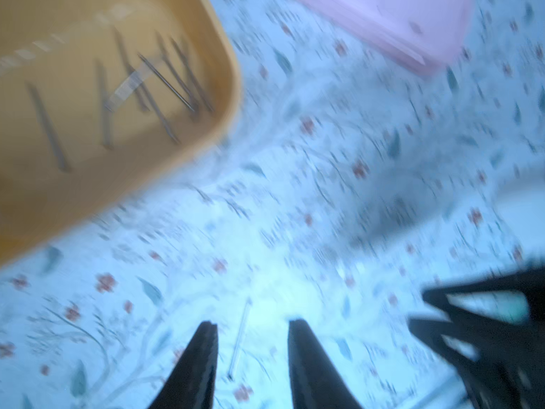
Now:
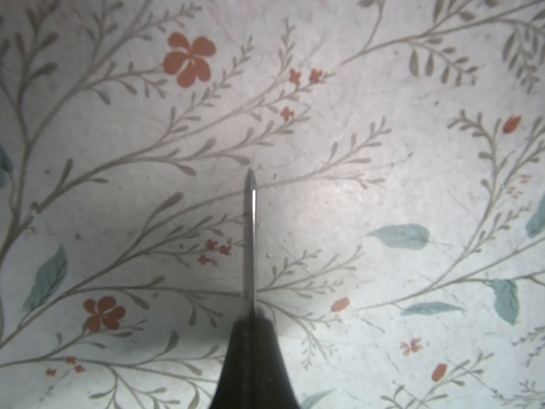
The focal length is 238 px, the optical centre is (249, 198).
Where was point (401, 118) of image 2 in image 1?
[287, 277]
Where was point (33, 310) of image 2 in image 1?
[156, 353]
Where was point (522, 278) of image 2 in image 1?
[349, 336]
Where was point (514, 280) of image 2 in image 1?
[346, 337]
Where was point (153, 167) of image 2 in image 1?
[207, 297]
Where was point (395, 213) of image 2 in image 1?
[290, 310]
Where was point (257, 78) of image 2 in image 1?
[240, 268]
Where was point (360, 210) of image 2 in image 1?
[277, 309]
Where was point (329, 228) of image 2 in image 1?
[267, 316]
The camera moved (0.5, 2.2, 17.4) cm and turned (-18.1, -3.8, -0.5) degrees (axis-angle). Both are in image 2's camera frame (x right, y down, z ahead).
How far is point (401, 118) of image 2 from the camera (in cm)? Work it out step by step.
Match in image 1: (287, 277)
Lens distortion: small
Corrected for the turn = (287, 277) rotated by (18.1, 3.8, 0.5) degrees = (301, 200)
Disparity in x = 301 - 401 = -100 px
Pixels from centre = 301 - 249 = 52 px
Depth = (focal length * move right - pixels from centre * move ahead) / disparity = (238 * 0.5 - 52 * 17.4) / (-100) = (119 - 904.8) / (-100) = -785.8 / (-100) = 7.9 cm
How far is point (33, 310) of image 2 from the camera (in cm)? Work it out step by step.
Match in image 1: (156, 353)
Lens distortion: small, but non-square pixels can throw off triangulation
Estimated depth: about 8.4 cm
